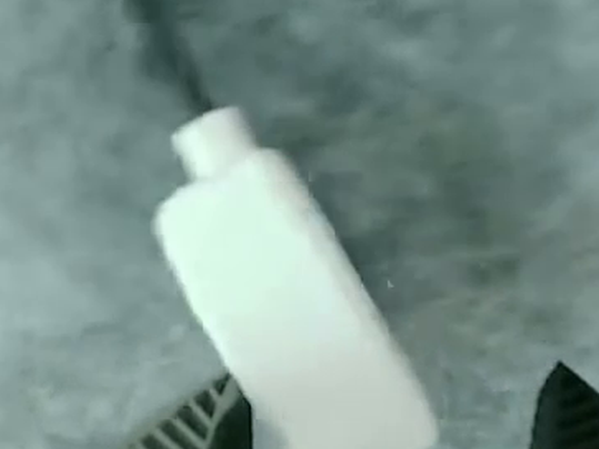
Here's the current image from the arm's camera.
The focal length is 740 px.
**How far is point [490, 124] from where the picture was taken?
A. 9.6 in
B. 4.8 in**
B.

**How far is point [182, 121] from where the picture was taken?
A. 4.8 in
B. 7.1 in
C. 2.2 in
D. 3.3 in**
A.

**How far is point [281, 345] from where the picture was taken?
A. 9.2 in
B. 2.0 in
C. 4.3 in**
C.

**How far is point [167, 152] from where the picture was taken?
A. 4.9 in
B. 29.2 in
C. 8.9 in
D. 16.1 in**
A.

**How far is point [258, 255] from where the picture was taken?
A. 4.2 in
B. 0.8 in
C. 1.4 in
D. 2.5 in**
A.

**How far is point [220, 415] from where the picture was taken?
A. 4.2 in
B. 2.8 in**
A.

